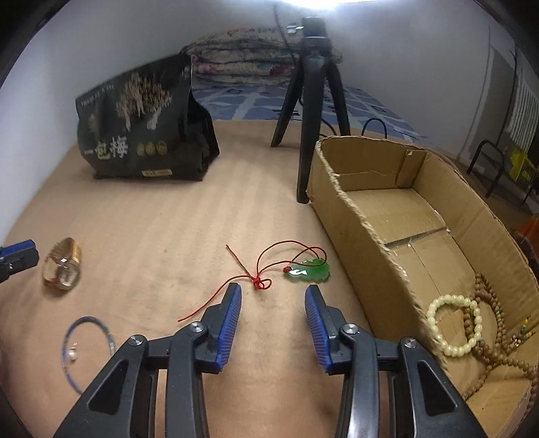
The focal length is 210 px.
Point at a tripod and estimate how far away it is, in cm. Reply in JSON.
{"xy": [315, 66], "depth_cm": 15.0}
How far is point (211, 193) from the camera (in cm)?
21.2
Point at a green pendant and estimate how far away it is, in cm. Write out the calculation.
Pixel: (317, 273)
Endpoints: (288, 275), (329, 268)
Size in the image = sqrt((329 - 288)^2 + (275 - 268)^2) = 42 px
Real size: about 3.2 cm
Distance from the camera = focal length * real size / size in the image = 210 * 3.2 / 42 = 16.0 cm
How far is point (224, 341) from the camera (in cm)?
7.4
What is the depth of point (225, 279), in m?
0.146
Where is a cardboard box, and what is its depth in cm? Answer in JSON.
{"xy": [412, 235], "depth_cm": 16.9}
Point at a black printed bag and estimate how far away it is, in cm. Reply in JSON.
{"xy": [143, 123], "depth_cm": 18.3}
